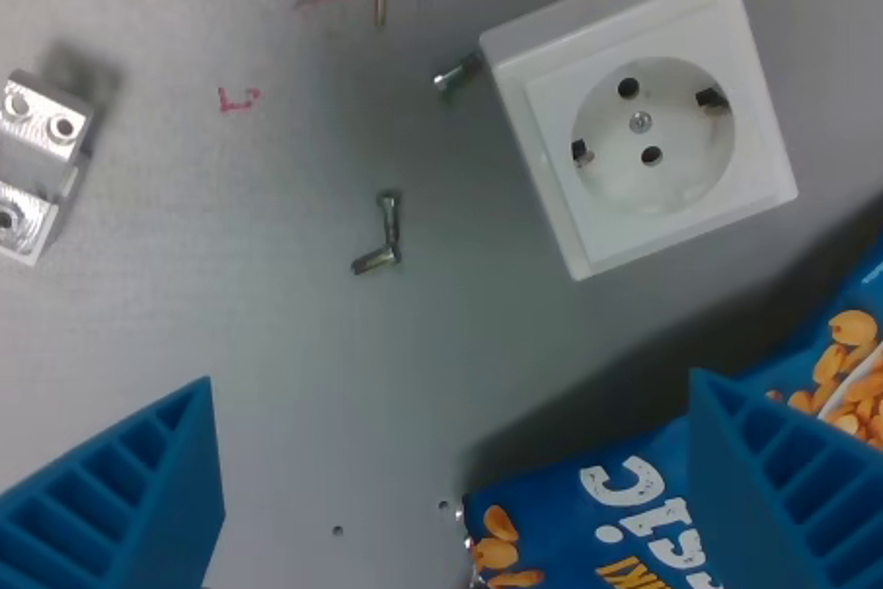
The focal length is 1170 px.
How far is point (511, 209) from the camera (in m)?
0.354
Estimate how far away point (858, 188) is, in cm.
35.5
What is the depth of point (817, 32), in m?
0.335
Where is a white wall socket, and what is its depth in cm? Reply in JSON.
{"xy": [642, 164], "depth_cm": 31.3}
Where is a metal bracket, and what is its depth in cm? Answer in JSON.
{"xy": [36, 160], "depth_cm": 31.8}
